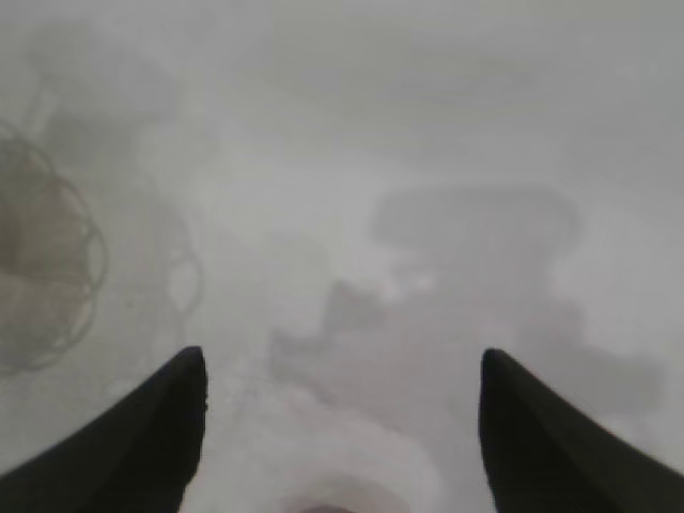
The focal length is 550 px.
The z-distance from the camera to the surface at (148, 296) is 27.9 cm.
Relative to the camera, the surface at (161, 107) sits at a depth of 28.7 cm.
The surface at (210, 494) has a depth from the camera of 26.1 cm.
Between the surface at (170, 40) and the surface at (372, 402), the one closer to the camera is the surface at (372, 402).
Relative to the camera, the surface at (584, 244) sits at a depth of 23.2 cm.
